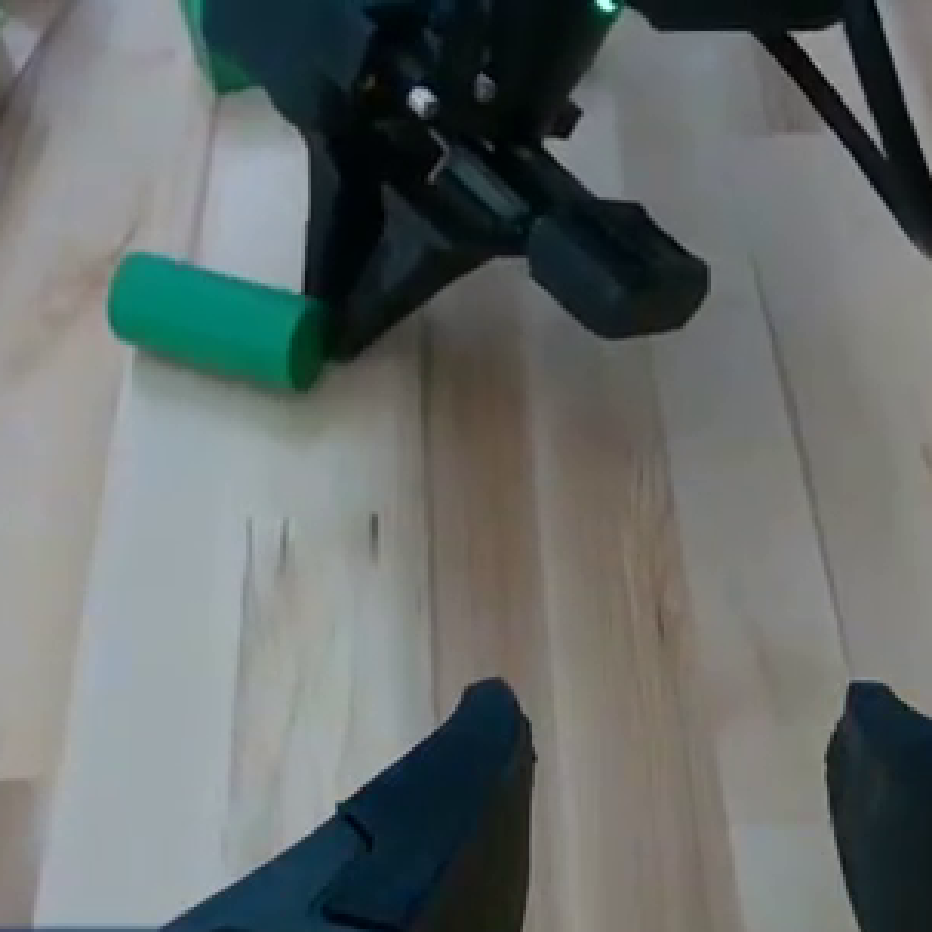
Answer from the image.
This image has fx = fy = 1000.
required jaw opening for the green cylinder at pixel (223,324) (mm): 31
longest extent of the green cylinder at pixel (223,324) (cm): 7
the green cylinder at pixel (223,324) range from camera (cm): 31
